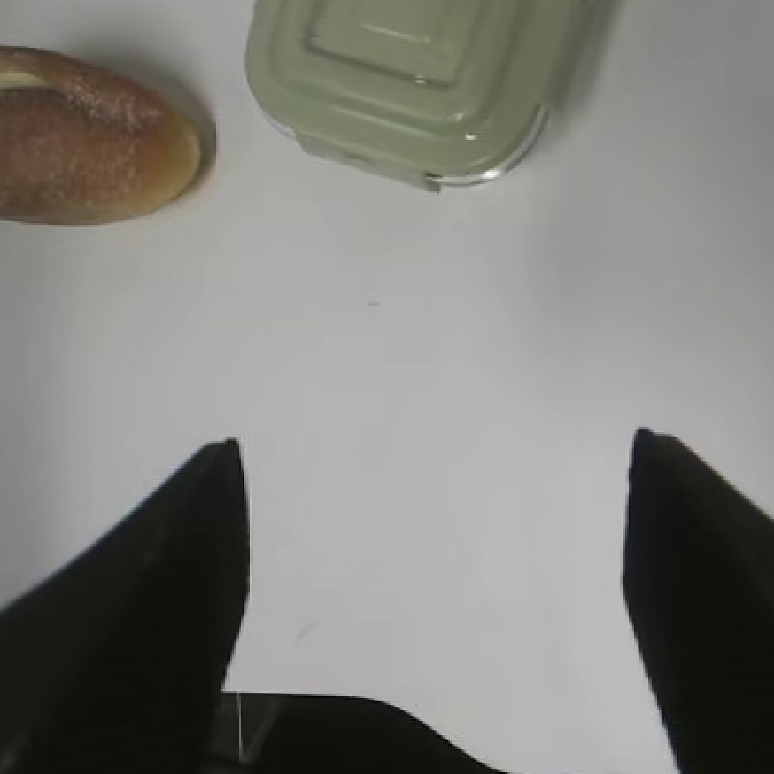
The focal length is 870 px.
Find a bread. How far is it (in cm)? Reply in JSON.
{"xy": [50, 137], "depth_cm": 29.9}
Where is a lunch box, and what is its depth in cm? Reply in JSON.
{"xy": [422, 39], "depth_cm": 25.8}
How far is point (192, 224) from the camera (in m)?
0.347
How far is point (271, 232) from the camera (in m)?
0.337
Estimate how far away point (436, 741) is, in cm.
31.0
